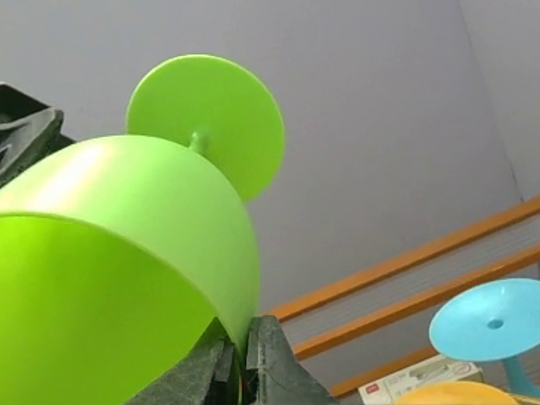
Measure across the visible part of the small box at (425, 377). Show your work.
Real span ≈ 11.3 cm
Opposite edges: (361, 393), (474, 365)
Span in pixels = sqrt((474 - 361)^2 + (393 - 365)^2) = 116 px
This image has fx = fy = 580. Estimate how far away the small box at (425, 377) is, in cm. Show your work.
Depth = focal length * real span / span in pixels = 580 * 11.3 / 116 = 56.5 cm
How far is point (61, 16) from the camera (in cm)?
63.5
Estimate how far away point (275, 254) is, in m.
0.761
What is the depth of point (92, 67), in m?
0.653
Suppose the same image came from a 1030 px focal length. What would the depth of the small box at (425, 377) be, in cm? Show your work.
Depth = focal length * real span / span in pixels = 1030 * 11.3 / 116 = 100.3 cm
